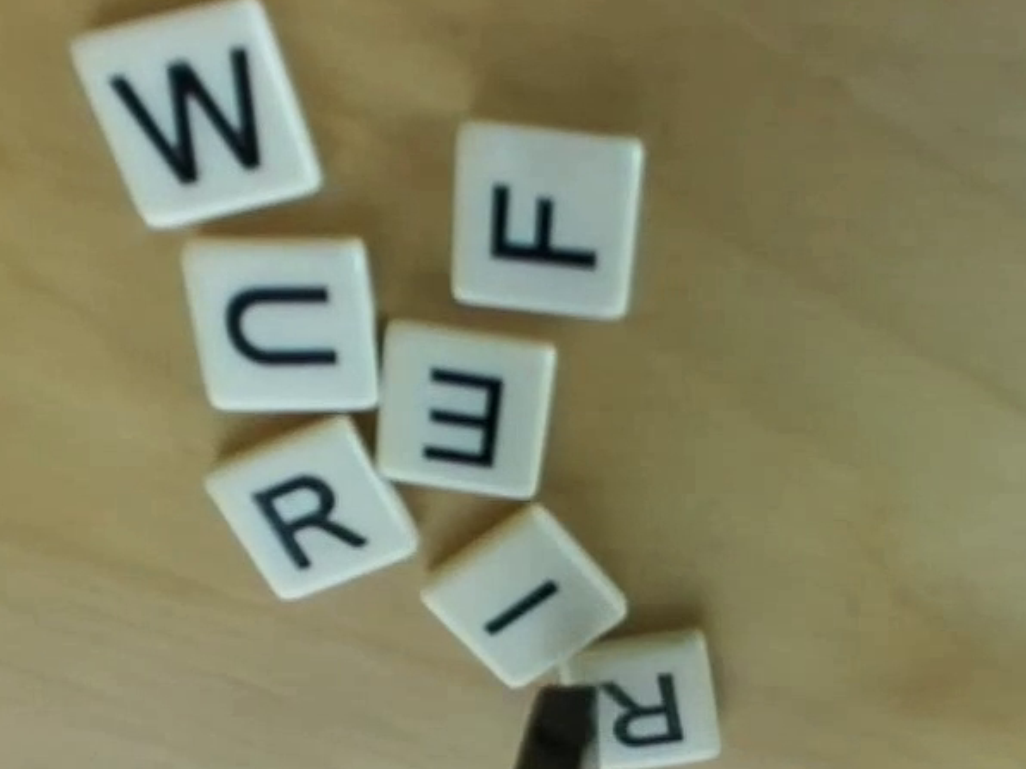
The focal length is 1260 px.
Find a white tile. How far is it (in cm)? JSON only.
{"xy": [186, 78], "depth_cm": 12.2}
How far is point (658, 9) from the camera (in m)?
0.126
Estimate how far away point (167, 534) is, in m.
0.151
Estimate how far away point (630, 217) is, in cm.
13.2
